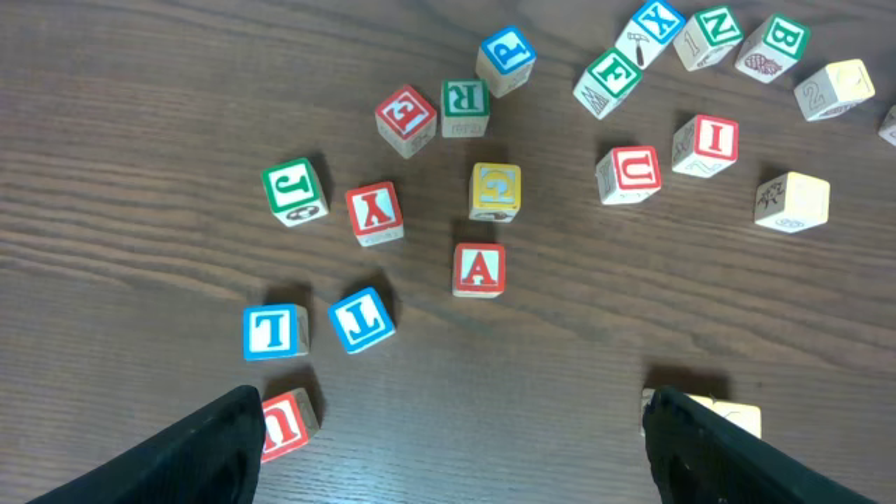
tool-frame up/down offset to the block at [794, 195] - down 1.0 inches
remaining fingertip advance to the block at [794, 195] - 8.5 inches
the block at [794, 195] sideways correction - right 9.0 inches
